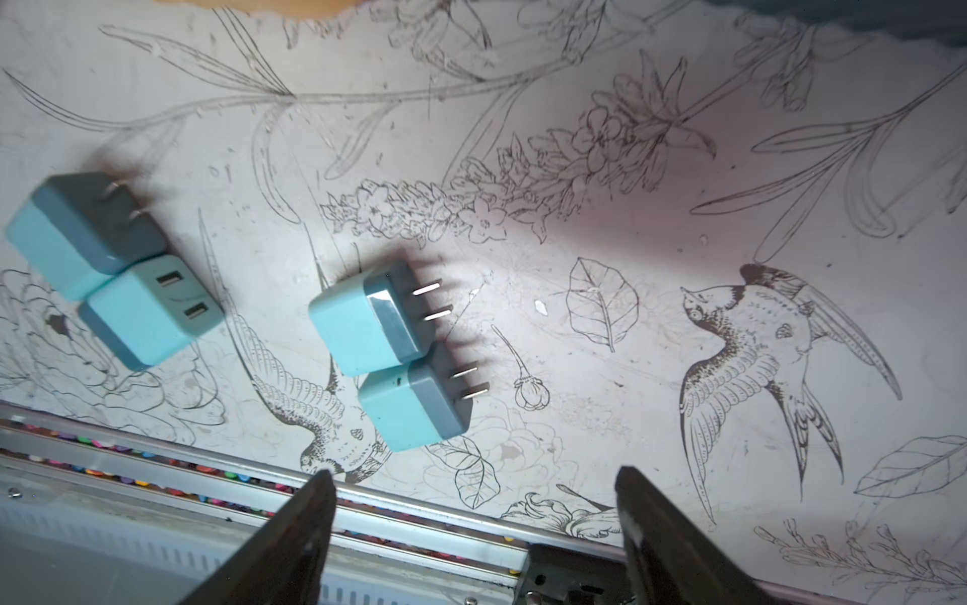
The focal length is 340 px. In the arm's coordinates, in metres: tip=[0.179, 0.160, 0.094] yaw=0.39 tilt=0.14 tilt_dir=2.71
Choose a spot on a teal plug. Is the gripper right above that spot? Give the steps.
Teal plug: pixel (414, 398)
Going straight down, the gripper lands at: (495, 337)
Error right in the picture ≈ -0.038 m
Error up in the picture ≈ -0.018 m
Picture right, in the arm's axes = (cos(yaw), sin(yaw)) = (cos(0.39), sin(0.39)) = (0.925, 0.380)
Picture up, in the arm's axes = (-sin(yaw), cos(yaw)) = (-0.380, 0.925)
Move = error right × picture right + error up × picture up = -0.038 × (0.925, 0.380) + (-0.018) × (-0.380, 0.925) = (-0.028, -0.031) m
Target = tip + move = (0.179, 0.160) + (-0.028, -0.031) = (0.151, 0.129) m
Length of the move = √((-0.028)² + (-0.031)²) = 0.042 m
Lined up (within 0.02 m)? 0.042 ≥ 0.02, so no
